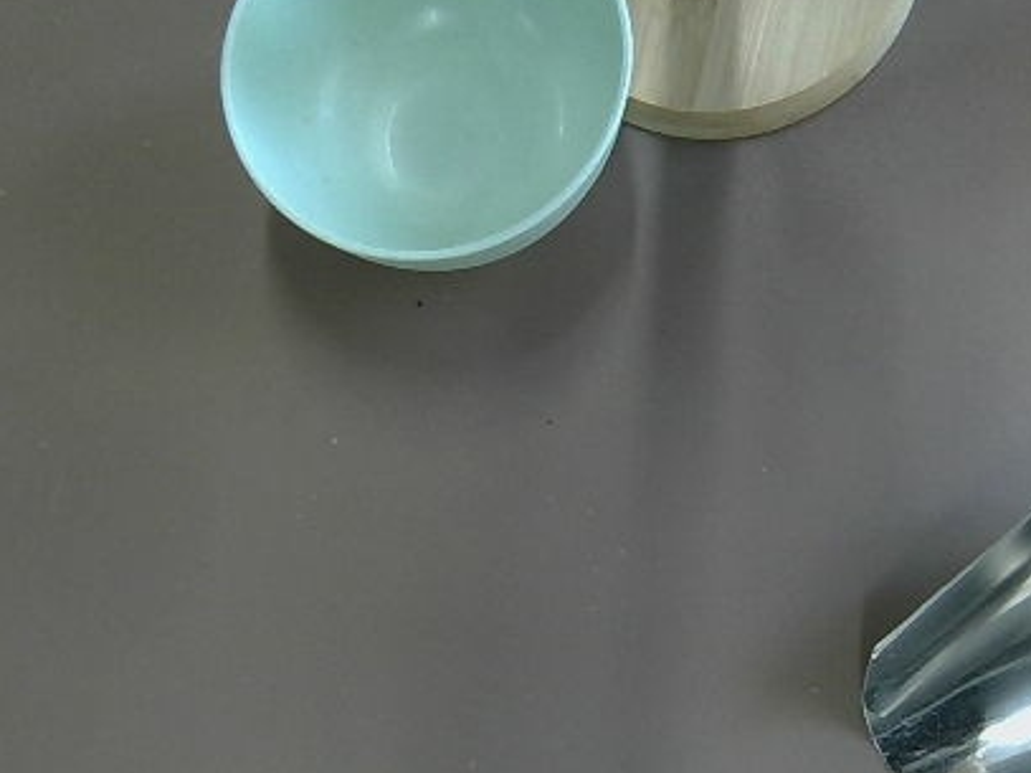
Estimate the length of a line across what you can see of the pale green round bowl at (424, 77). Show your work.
Real size ≈ 13.1 cm
Edges: (224, 96), (624, 96)
Apparent size = 624 - 224 = 400 px
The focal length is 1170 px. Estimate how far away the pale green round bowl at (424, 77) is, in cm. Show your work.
Distance = focal length · real size / apparent size = 1170 · 13.1 / 400 = 38.3 cm
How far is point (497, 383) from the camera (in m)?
0.420
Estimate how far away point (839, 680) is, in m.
0.399
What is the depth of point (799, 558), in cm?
40.5
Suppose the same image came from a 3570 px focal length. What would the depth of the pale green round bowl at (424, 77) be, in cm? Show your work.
Distance = focal length · real size / apparent size = 3570 · 13.1 / 400 = 116.9 cm
